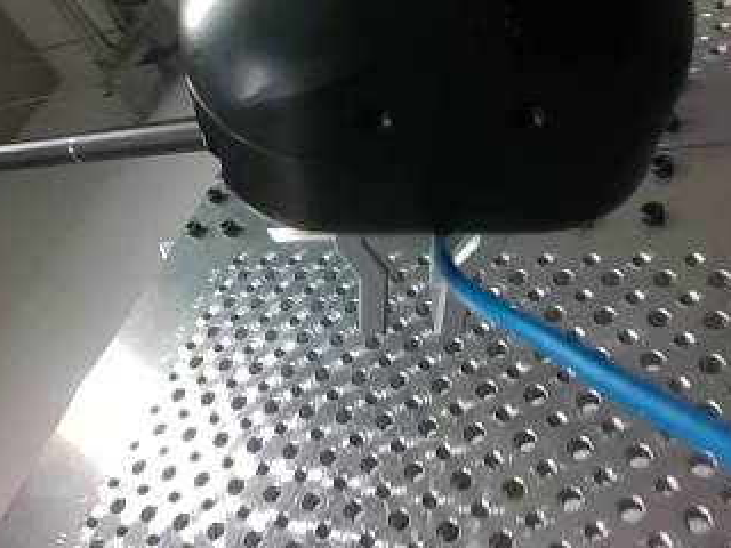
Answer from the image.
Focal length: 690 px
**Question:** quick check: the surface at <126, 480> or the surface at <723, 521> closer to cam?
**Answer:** surface at <723, 521>

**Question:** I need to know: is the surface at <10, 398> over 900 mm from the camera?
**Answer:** Yes.

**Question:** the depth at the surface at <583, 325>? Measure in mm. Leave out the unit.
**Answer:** 285

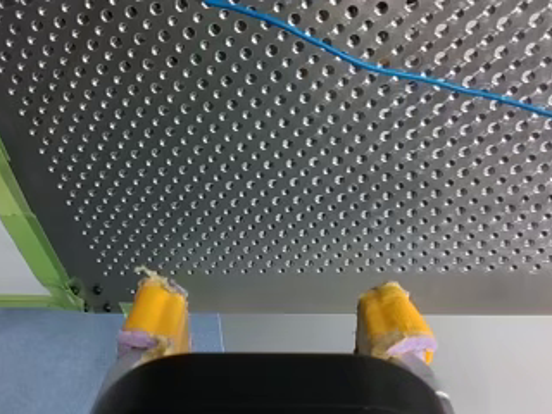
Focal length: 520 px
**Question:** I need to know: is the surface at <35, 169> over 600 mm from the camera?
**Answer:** No.

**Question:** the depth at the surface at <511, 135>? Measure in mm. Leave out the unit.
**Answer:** 407

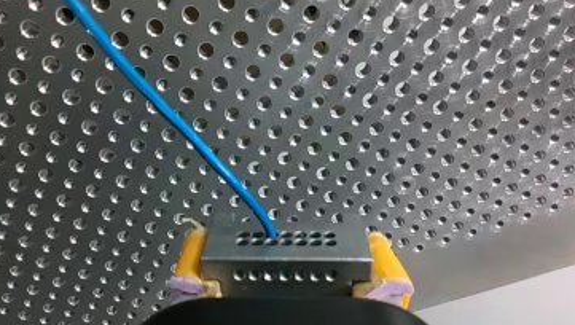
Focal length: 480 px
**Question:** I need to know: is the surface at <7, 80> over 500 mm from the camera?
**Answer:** No.

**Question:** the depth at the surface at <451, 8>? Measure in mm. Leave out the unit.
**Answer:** 267

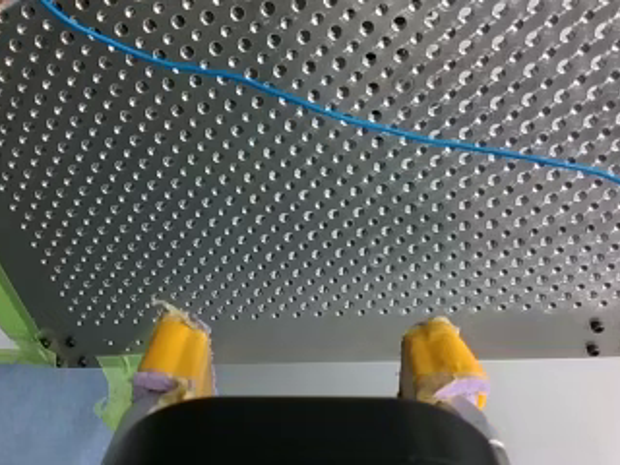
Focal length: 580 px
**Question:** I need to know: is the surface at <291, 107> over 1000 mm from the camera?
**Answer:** No.

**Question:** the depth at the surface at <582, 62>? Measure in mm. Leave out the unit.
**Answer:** 372

